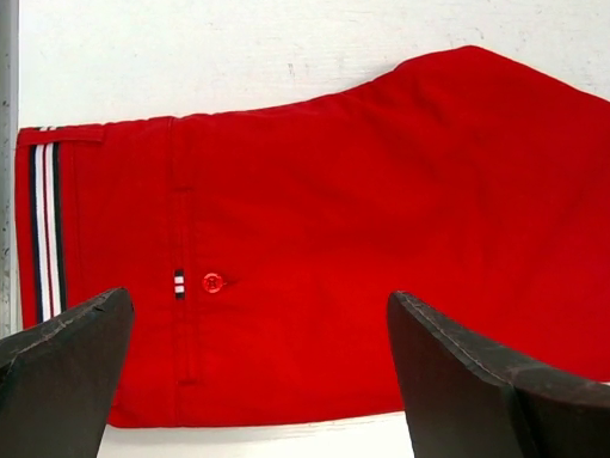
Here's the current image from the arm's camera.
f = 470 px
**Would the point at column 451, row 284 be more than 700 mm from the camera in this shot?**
no

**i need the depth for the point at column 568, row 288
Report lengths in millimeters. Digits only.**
398

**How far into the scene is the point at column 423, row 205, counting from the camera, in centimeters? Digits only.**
38.0

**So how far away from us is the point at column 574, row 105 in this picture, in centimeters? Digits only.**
42.5

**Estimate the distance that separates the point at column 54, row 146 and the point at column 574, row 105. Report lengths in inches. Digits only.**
16.8

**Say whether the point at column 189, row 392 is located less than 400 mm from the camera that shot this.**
yes

